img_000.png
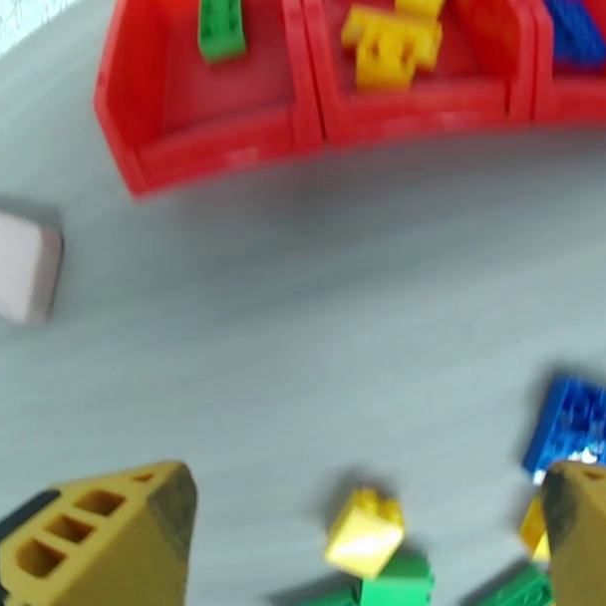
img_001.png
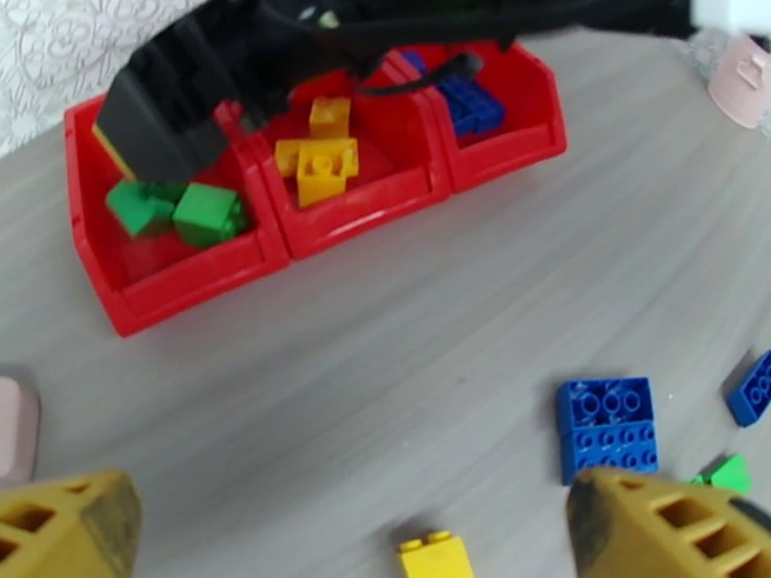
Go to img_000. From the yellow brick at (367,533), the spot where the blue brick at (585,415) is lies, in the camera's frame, 132 millimetres to the right, 56 millimetres up and 19 millimetres forward.
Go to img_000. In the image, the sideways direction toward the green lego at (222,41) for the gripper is left.
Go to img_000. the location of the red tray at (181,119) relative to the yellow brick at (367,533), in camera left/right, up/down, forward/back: 125 millimetres to the left, 247 millimetres up and 51 millimetres forward
